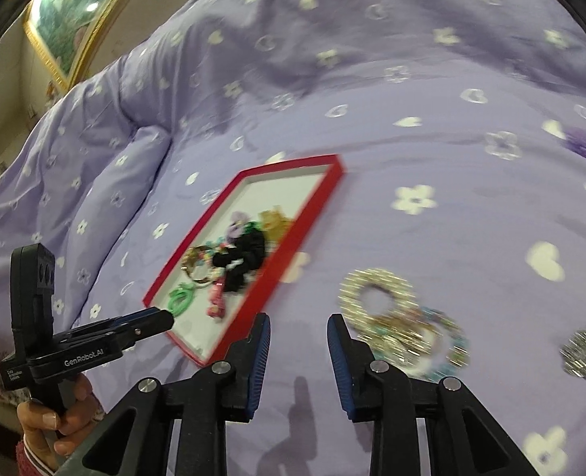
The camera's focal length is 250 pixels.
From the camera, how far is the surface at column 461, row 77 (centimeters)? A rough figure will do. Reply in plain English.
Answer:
The surface at column 461, row 77 has a depth from the camera of 29 cm.
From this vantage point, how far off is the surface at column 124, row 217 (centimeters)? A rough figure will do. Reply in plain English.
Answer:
Measured from the camera, the surface at column 124, row 217 is 62 cm away.
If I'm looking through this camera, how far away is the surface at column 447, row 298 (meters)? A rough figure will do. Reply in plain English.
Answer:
Measured from the camera, the surface at column 447, row 298 is 0.16 m away.
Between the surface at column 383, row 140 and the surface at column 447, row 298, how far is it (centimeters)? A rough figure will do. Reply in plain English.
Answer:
The real-world distance between the surface at column 447, row 298 and the surface at column 383, row 140 is approximately 24 cm.
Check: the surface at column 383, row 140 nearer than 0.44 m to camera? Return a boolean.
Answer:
true
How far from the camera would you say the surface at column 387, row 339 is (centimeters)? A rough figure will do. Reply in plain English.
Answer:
Relative to the camera, the surface at column 387, row 339 sits at a depth of 15 cm.
